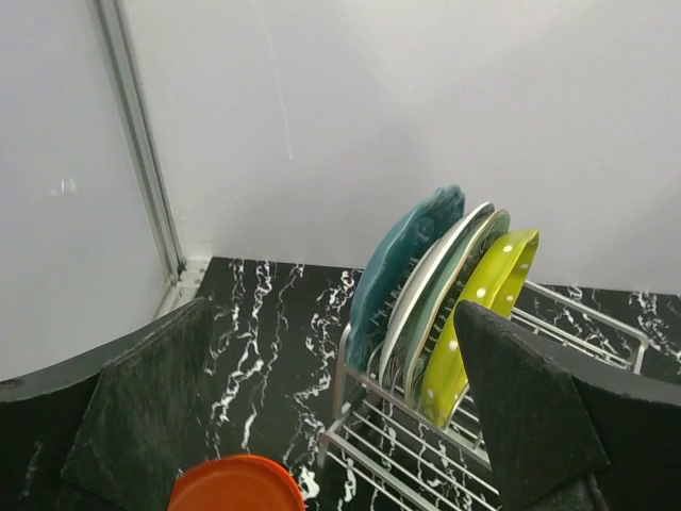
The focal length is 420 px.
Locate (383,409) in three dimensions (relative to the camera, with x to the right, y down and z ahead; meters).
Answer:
(0.060, 0.217, 0.599)

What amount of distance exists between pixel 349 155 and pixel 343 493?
479 mm

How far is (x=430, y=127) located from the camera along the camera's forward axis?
62.2 centimetres

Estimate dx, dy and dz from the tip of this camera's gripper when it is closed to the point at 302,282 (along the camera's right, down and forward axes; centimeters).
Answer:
(-7.2, 2.4, 63.7)

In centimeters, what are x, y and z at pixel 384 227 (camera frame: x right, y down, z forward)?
(7.7, -5.8, 75.5)

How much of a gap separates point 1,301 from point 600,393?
1.709ft

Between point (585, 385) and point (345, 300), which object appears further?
point (345, 300)

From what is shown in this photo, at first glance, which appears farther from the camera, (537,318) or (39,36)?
(537,318)

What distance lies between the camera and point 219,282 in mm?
771

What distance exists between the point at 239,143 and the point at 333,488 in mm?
513

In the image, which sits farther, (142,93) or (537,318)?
(537,318)

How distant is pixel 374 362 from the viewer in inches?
14.71

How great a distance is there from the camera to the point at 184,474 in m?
0.472

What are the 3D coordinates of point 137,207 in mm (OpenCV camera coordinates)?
(-333, -85, 672)

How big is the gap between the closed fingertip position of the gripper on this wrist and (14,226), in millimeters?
437

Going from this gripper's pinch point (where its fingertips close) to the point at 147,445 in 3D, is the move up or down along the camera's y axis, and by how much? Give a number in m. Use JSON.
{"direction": "down", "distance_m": 0.025}

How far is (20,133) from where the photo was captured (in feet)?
1.373

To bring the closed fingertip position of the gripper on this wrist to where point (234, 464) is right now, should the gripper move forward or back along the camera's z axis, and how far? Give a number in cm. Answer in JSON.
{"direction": "forward", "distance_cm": 34.4}

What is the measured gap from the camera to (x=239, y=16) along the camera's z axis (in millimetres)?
534

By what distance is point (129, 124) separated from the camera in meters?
0.610

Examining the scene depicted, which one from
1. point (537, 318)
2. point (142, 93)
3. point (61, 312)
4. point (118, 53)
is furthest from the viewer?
point (537, 318)

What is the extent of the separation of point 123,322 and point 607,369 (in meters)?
0.712

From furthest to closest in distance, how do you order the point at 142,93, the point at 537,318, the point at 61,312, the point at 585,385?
the point at 537,318 → the point at 142,93 → the point at 61,312 → the point at 585,385

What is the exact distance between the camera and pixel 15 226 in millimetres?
424

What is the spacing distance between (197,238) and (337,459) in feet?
1.590

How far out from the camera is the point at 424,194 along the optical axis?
0.704m

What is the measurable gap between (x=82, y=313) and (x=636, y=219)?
35.01 inches
